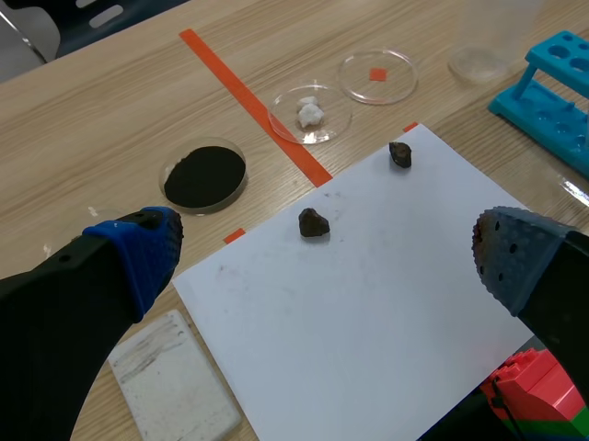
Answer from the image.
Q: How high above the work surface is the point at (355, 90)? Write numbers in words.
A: Zero centimetres.
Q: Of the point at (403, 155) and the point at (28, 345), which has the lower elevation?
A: The point at (403, 155).
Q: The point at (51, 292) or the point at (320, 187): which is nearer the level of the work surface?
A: The point at (320, 187).
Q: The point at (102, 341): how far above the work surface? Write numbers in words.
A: Twenty-two centimetres.
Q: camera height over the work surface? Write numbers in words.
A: Thirty centimetres.
